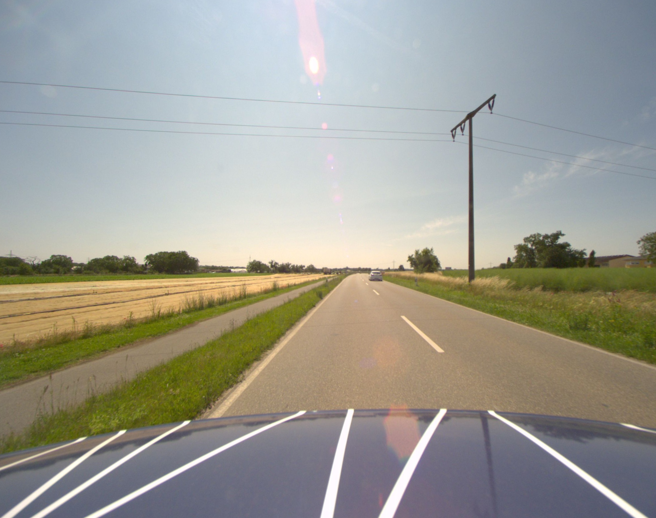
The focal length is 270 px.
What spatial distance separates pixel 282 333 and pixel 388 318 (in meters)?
3.83

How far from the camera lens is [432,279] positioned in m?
29.6

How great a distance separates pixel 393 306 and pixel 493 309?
3.99 meters

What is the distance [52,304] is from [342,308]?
23.2m

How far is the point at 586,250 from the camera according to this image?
241 feet

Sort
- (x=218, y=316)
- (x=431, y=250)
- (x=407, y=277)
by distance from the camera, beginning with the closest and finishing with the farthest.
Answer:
1. (x=218, y=316)
2. (x=407, y=277)
3. (x=431, y=250)

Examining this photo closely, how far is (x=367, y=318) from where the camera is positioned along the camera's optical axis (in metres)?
9.21

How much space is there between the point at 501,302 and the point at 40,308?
27.0 meters

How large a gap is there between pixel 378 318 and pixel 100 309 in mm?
18500

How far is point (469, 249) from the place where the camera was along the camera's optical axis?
56.0 ft

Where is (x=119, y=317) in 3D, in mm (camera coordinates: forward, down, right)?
(14532, 2931, -10282)

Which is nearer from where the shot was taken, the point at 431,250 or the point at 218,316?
the point at 218,316

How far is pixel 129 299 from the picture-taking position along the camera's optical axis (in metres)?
24.2

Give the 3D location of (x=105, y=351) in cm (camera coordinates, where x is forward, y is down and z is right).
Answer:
(770, 245, -582)

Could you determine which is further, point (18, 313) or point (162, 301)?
point (162, 301)

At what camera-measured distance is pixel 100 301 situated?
2365 cm

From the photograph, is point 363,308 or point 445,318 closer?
point 445,318

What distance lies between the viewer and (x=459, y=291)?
1683cm

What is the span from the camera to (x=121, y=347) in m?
8.07

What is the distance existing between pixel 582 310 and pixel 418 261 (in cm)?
5570

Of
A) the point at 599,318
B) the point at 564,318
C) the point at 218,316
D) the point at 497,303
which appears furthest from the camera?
the point at 218,316

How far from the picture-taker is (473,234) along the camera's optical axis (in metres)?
16.9

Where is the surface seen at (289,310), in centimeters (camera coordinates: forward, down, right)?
(1077, 204, -142)
